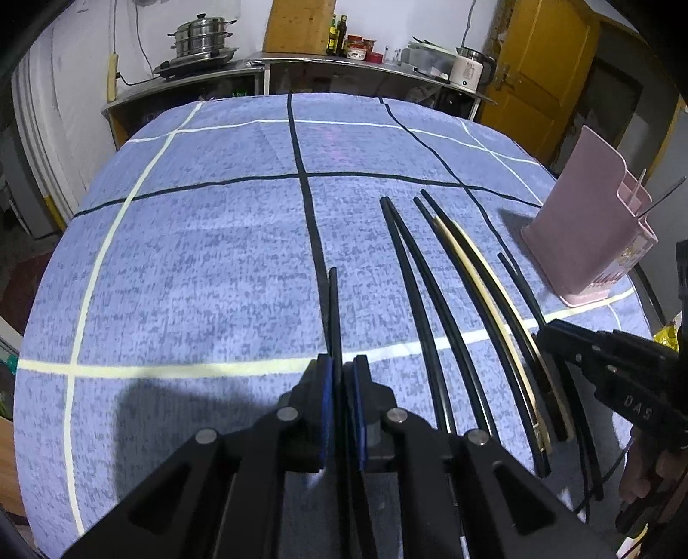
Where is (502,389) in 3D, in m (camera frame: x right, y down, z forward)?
(0.095, 0.055, 0.128)

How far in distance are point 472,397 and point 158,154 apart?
0.364m

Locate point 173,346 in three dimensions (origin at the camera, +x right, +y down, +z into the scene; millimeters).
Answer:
(-86, 26, 115)

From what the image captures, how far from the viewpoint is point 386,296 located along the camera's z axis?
15.2 cm

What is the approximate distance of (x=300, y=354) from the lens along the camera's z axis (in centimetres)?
12.6

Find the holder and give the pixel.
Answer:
(589,219)

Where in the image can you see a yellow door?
[542, 65]

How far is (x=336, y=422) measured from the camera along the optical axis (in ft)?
0.360

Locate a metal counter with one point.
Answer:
(258, 65)

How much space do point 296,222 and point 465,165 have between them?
9.53 inches

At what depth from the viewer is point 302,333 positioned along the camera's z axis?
132 millimetres

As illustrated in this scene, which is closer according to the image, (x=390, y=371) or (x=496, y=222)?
(x=390, y=371)

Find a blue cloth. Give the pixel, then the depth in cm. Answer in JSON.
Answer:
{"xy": [194, 267], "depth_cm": 14.3}

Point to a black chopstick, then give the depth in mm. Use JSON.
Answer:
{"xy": [334, 310], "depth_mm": 142}

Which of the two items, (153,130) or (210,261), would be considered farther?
(153,130)

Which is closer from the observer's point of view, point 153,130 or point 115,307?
point 115,307

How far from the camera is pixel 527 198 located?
0.273 m

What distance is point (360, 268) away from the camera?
16.0cm

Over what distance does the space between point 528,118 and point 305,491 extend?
1921mm

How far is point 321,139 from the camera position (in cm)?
25.7

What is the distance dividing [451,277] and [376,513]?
14.8 centimetres

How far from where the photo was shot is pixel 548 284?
184mm
